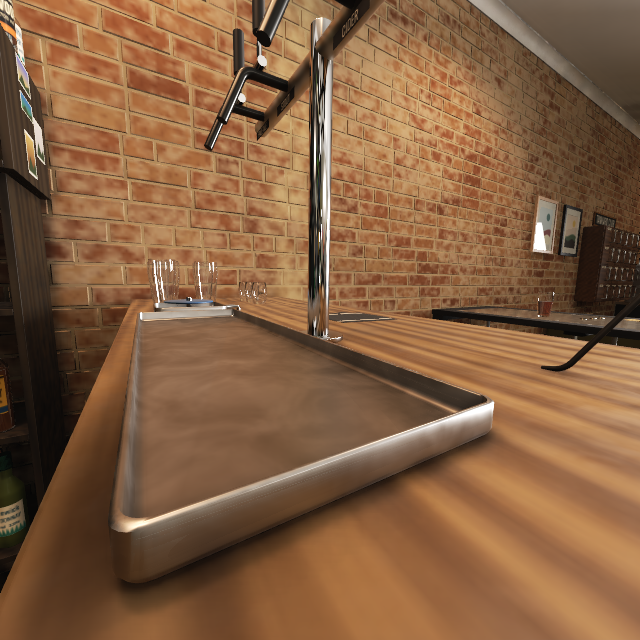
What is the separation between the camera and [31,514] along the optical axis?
1069mm

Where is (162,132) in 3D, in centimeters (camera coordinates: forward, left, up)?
(124.6, 66.3, 78.9)

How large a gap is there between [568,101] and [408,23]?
2.22 meters

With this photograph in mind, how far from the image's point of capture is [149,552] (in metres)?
0.09

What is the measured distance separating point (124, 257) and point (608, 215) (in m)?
5.25

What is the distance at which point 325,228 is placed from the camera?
1.439 feet

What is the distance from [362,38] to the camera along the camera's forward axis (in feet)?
5.48

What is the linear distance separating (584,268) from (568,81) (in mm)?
1913

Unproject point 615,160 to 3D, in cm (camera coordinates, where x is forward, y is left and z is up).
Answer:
(366.9, -366.0, 197.6)

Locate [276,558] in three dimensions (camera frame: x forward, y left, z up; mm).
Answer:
(101, 15, -81)

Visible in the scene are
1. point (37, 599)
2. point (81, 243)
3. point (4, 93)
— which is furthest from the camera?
point (81, 243)

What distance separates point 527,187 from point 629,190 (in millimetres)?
2695

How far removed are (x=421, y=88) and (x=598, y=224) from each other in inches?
125.84

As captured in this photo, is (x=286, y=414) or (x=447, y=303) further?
(x=447, y=303)

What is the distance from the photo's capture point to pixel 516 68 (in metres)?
2.42

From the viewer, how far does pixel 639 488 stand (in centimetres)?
13.8

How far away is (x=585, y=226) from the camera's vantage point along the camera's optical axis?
3.46 meters

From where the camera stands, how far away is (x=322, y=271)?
1.462 ft

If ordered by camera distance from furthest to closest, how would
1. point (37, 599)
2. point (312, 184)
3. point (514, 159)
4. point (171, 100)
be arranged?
point (514, 159) → point (171, 100) → point (312, 184) → point (37, 599)

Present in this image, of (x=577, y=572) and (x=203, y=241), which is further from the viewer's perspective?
(x=203, y=241)

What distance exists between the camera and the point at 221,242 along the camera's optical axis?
4.663 feet

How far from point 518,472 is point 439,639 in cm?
9.7
